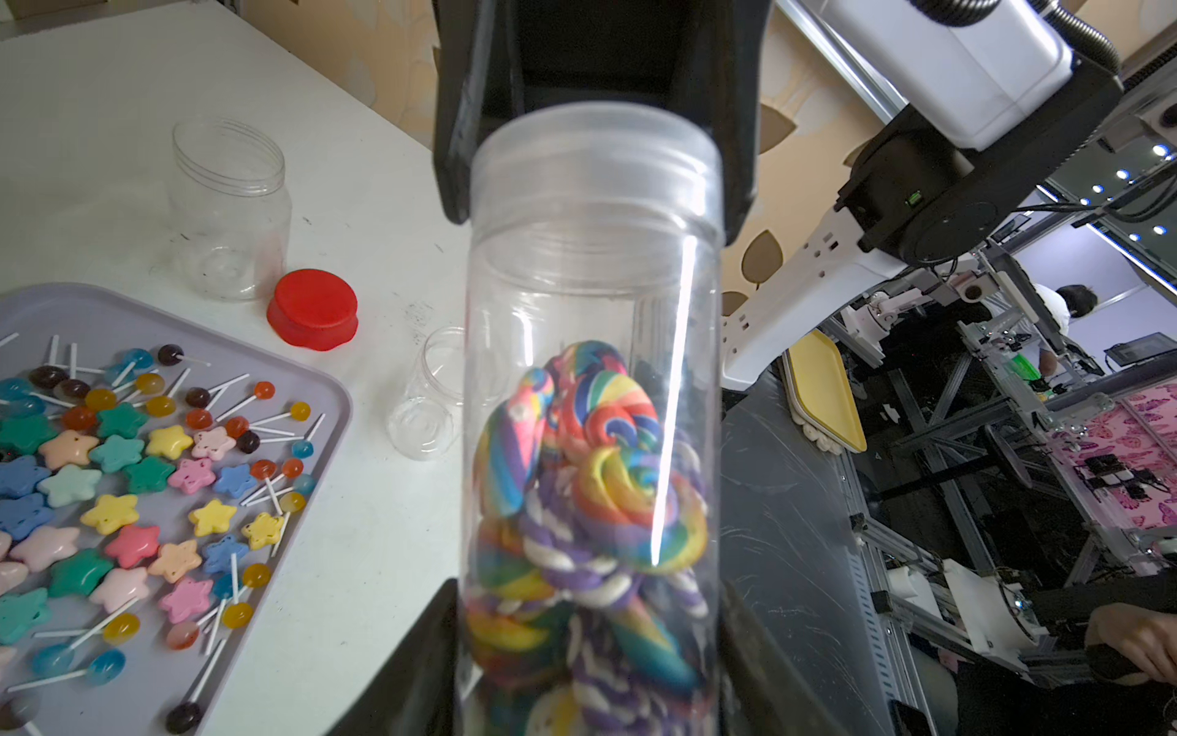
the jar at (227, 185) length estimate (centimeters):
13.5
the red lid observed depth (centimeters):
36.8
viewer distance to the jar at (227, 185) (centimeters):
28.6
